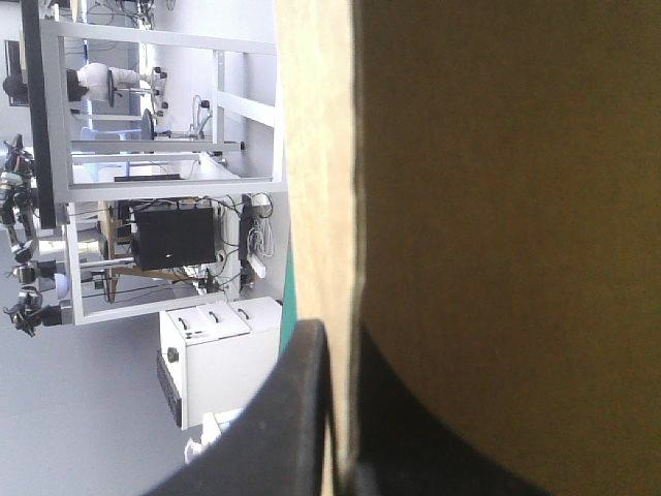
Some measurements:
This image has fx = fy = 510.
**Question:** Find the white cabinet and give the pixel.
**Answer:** [222, 357]

